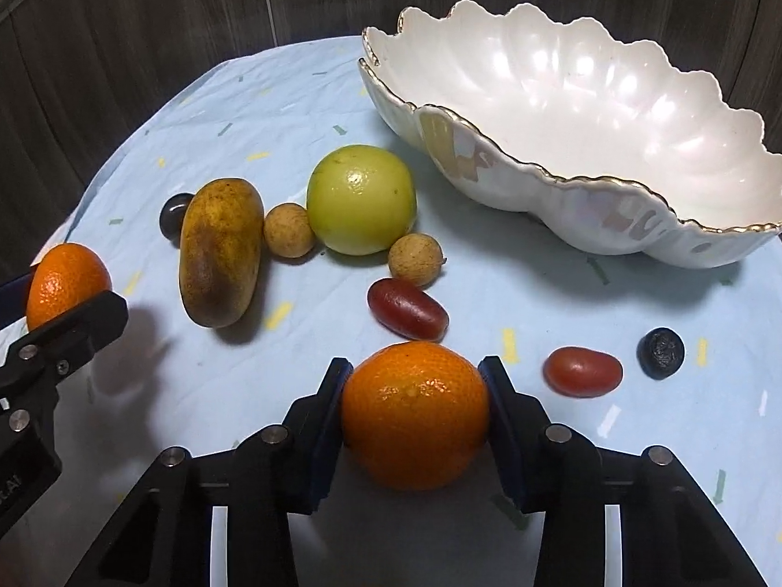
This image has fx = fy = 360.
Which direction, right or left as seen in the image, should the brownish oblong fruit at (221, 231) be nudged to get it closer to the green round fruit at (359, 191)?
right
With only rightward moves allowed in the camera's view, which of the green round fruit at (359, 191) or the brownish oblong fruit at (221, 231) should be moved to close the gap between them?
the brownish oblong fruit
